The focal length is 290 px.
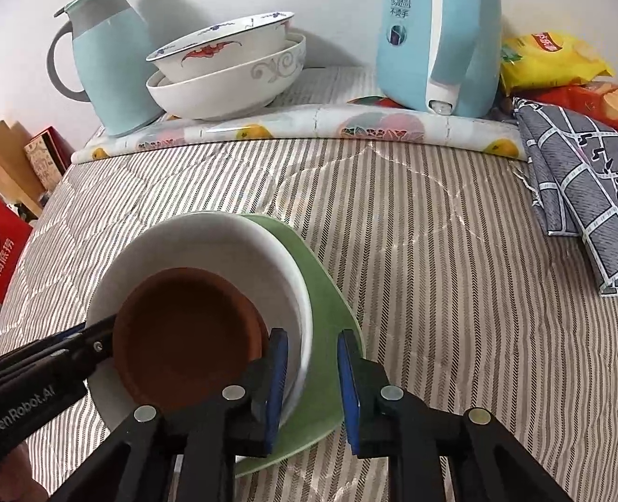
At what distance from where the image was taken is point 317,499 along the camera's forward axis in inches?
4.82

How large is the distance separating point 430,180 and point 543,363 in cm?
17.4

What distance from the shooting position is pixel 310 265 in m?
0.157

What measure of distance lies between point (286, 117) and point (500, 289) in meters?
0.238

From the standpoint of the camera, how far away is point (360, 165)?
0.245 meters

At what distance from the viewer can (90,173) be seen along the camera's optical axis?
321mm

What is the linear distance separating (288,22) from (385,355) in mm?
330

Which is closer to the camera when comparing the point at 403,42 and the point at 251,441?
the point at 251,441

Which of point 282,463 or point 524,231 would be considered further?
point 524,231

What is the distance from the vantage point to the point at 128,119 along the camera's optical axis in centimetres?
32.8

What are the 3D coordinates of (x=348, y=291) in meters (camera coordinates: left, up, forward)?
(-0.026, -0.026, 0.189)

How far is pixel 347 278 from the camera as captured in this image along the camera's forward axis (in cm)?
19.4

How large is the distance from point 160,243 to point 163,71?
23.3cm

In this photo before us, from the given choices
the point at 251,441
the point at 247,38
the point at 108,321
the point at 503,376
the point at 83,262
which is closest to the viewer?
the point at 251,441

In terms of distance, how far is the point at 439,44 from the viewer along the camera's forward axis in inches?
6.40

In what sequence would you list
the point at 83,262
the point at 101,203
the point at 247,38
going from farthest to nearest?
1. the point at 101,203
2. the point at 83,262
3. the point at 247,38

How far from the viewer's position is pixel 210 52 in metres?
0.217

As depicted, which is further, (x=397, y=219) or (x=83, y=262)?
(x=83, y=262)

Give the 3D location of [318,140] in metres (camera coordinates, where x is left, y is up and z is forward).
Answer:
(-0.009, 0.108, 0.270)

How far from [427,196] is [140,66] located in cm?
39.3

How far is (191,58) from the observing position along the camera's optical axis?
219mm

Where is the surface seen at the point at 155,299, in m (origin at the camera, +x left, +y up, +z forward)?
(0.073, -0.023, 0.123)

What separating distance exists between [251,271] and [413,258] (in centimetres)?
11.5
